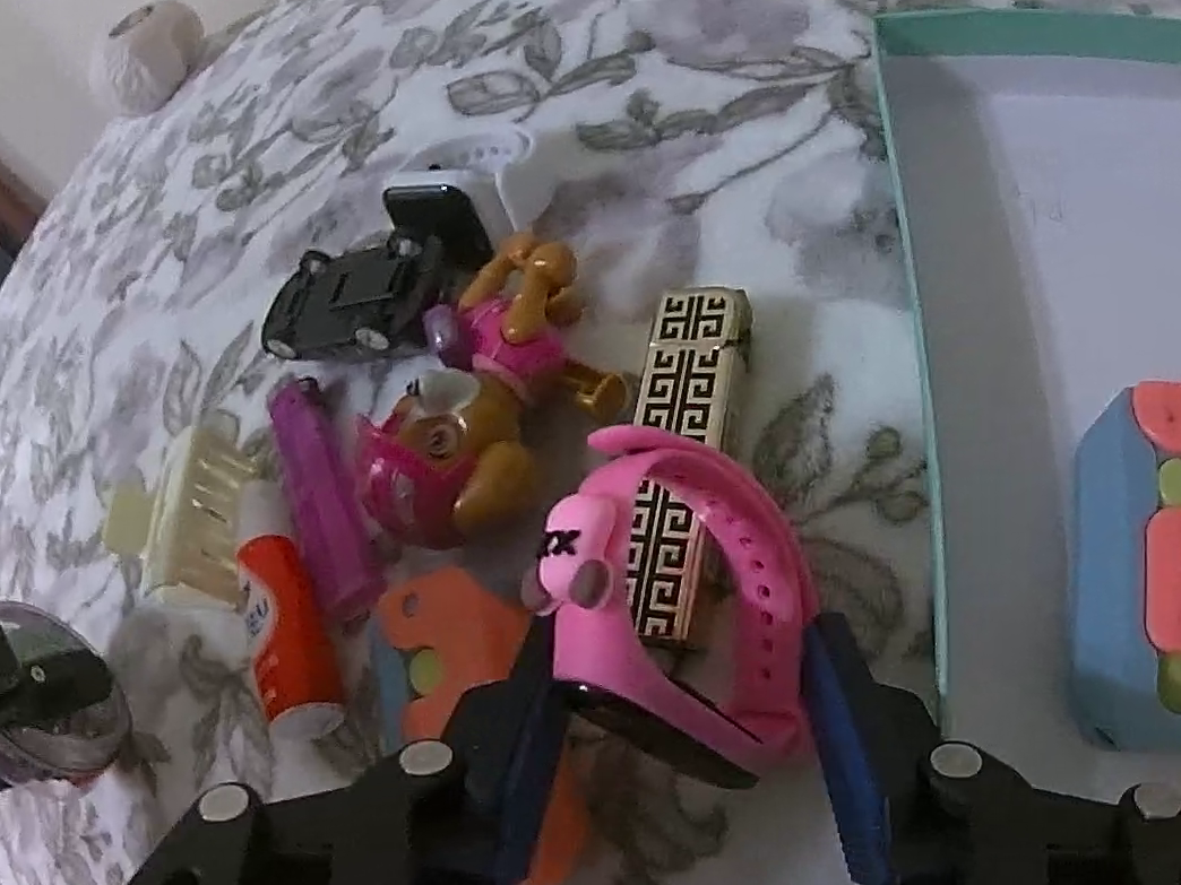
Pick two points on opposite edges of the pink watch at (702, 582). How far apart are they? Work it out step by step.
Physical size: about 4.8 cm
Opposite edges: (622, 733), (756, 481)
Size in pixels = sqrt((756 - 622)^2 + (733 - 481)^2) = 285 px
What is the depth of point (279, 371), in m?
0.213
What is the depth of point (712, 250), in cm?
18.1
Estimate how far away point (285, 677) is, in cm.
14.1
